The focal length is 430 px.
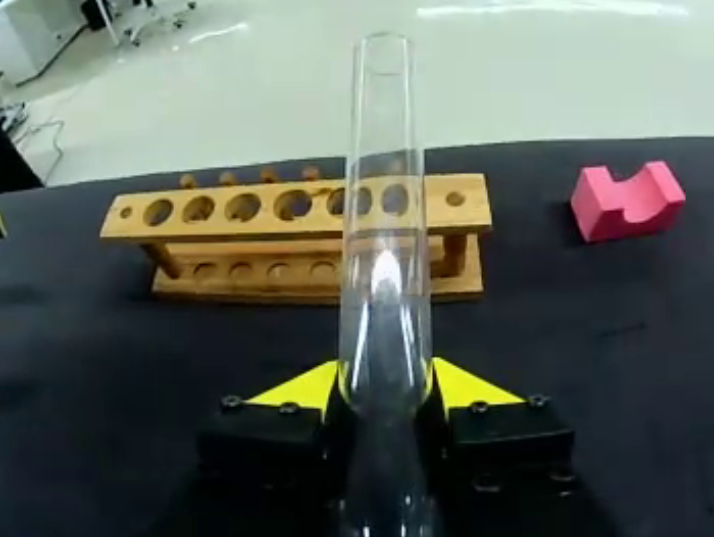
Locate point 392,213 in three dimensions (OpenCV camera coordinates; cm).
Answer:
(0.9, -1.3, 10.3)

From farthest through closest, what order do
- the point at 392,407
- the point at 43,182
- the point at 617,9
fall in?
the point at 617,9 > the point at 43,182 > the point at 392,407

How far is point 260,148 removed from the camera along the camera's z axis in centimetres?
160.5

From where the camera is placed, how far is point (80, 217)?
37.8cm

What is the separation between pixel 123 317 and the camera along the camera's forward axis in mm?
308

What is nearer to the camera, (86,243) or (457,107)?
(86,243)

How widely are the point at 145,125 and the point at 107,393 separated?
1.899m

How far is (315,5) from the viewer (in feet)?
7.427

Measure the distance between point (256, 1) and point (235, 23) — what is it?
0.334 m

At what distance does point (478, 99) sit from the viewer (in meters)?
1.606

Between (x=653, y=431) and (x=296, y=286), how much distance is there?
9.94 inches

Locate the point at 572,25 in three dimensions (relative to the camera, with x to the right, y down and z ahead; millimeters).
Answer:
(1163, -1300, 1859)

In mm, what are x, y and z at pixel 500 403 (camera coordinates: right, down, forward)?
(30, 30, 86)

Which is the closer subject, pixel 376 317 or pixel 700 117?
pixel 376 317

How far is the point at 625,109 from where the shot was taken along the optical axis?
147.2 cm

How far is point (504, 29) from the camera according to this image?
1.878 metres

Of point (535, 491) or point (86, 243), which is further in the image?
point (86, 243)

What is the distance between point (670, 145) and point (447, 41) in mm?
1836

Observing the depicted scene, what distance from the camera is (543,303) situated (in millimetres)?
267

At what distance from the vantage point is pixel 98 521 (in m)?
0.221

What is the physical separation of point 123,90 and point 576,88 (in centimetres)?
236.8

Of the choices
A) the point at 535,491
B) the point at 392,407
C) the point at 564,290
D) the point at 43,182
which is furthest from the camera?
the point at 43,182

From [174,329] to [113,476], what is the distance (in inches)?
4.79
